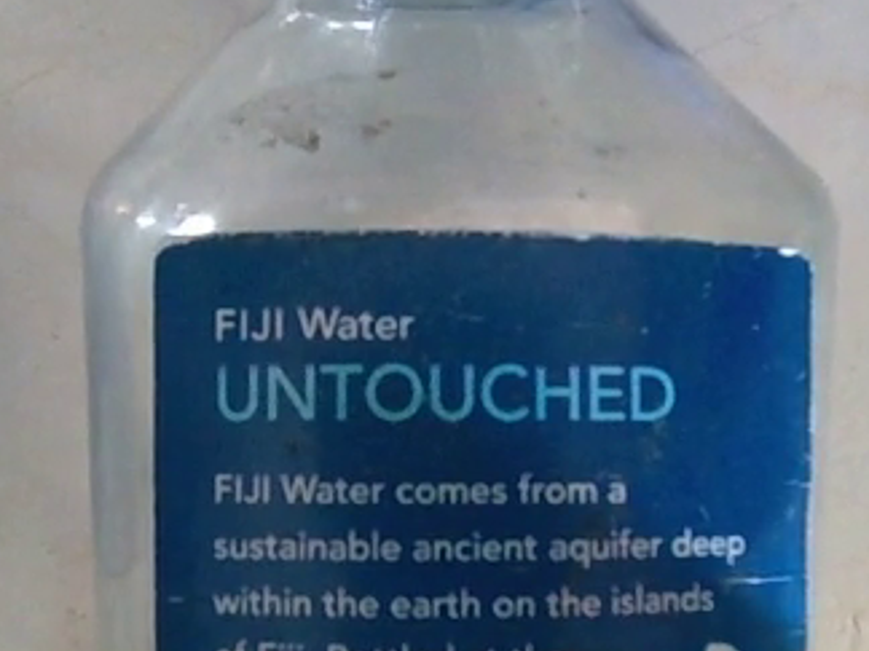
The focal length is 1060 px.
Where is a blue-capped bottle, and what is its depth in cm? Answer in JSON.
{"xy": [459, 282], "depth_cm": 5.9}
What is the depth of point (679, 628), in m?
0.061
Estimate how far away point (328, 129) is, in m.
0.065
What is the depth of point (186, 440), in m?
0.061
